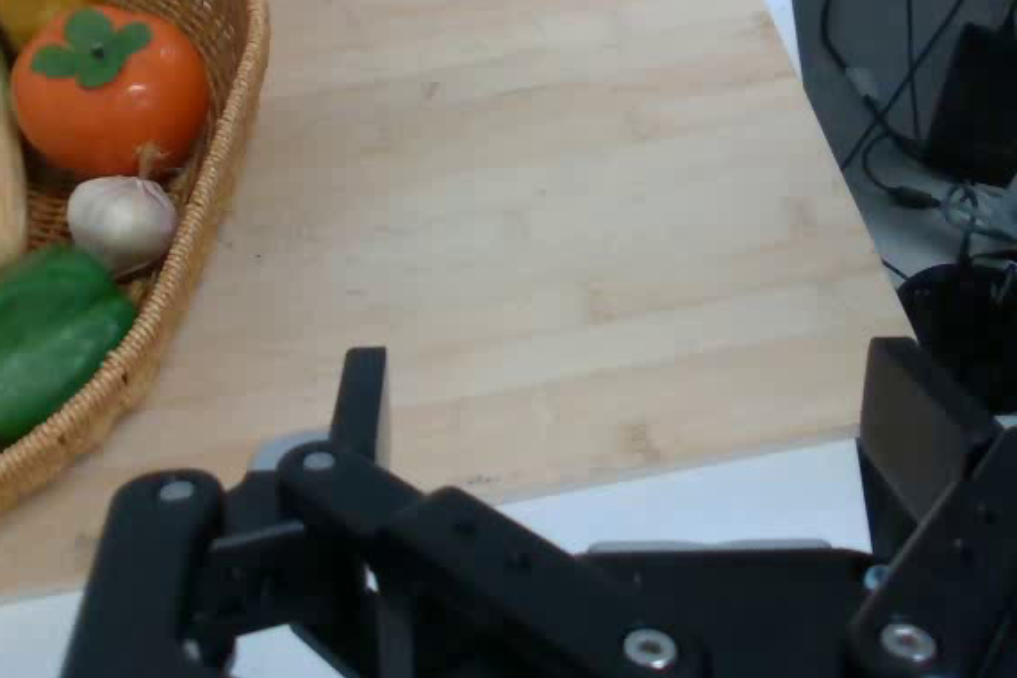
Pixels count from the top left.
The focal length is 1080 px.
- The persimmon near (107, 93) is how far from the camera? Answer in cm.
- 49.7cm
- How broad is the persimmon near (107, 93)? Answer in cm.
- 8.9cm
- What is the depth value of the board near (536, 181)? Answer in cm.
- 54.7cm
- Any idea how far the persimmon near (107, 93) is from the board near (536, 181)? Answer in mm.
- 210mm
